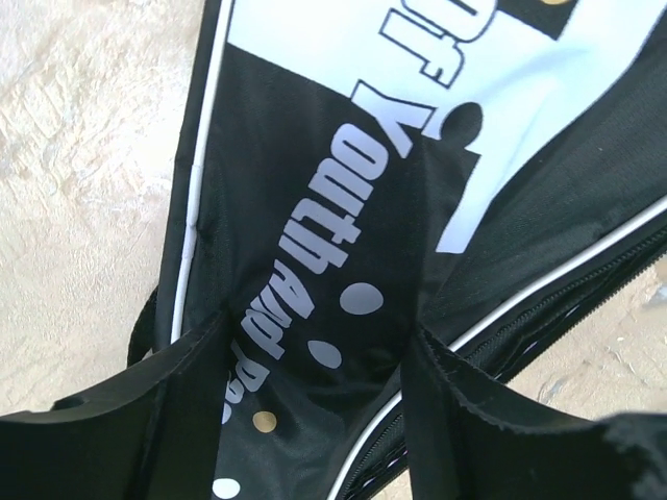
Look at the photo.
How far away does the cover at pixel (314, 240) sit from the point where this was shot in inches? Roughly is fine. Reply in plain English.

It's about 5 inches away.

Judging by depth only, is the surface at (145, 143) nearer to the viewer than the surface at (559, 116)? Answer yes or no.

no

Estimate depth: the surface at (255, 21). Give it in inches. Roughly is fine. Reply in plain English.

Depth: 4 inches.

Is the surface at (256, 197) nearer to the camera than the surface at (573, 266), or the other way round? Reply in plain English.

Looks like the surface at (256, 197).

camera to the surface at (137, 122) distance pls
Give it in inches. Roughly is fine. Reply in plain English.

I'd estimate 5 inches.

how far away is the surface at (612, 282) from the camera in this shot
Give it in inches. Roughly is fine. Reply in plain English.

It's roughly 6 inches from the lens.

